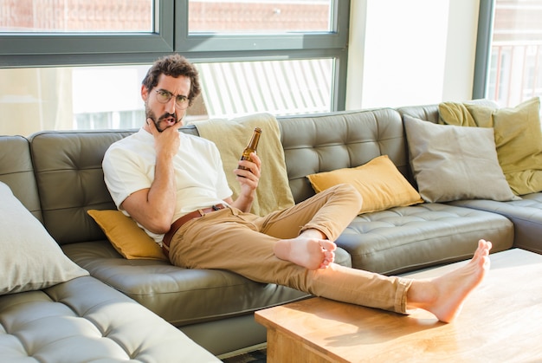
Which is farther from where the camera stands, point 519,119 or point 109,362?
point 519,119

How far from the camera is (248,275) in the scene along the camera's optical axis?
2.55m

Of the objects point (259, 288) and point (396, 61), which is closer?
point (259, 288)

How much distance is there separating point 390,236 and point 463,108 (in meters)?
1.36

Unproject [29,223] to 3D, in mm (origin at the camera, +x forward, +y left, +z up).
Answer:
(2398, 817, -141)

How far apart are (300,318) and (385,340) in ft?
0.92

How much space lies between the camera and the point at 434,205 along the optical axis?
370 cm

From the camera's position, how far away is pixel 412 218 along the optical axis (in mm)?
3426

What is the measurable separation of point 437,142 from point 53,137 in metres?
2.04

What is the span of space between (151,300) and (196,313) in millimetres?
185

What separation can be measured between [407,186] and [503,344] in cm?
171

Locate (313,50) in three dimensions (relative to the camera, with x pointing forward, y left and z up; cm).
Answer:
(458, -28, 85)

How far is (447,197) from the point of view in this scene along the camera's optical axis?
148 inches

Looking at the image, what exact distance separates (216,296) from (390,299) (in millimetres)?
609

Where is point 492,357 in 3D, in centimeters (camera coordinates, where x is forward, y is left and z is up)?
(198, -62, -49)

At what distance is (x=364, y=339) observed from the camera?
6.77ft

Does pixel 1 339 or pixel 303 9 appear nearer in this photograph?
pixel 1 339

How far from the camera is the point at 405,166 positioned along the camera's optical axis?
396 cm

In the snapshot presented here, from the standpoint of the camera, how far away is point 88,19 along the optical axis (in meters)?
3.57

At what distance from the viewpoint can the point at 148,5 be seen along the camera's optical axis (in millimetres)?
3773

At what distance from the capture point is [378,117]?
3.89 m

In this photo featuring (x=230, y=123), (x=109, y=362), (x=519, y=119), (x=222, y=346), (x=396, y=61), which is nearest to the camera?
(x=109, y=362)

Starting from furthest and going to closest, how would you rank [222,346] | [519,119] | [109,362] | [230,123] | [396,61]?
[396,61] → [519,119] → [230,123] → [222,346] → [109,362]
